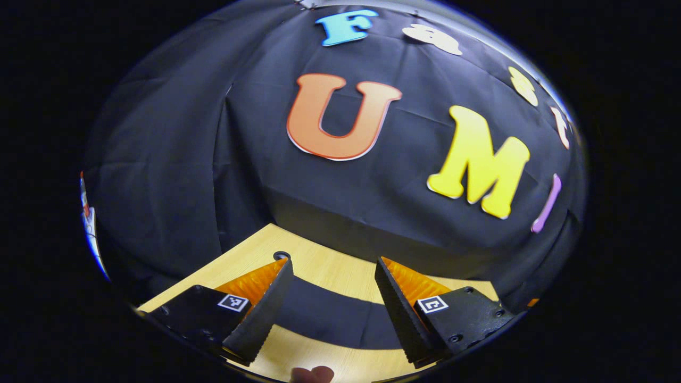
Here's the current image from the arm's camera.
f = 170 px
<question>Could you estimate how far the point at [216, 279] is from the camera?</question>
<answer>roughly 346 mm</answer>
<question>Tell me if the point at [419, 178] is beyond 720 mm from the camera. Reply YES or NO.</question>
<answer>NO</answer>
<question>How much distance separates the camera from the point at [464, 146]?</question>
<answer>roughly 367 mm</answer>
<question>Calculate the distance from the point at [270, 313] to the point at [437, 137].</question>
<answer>roughly 529 mm</answer>
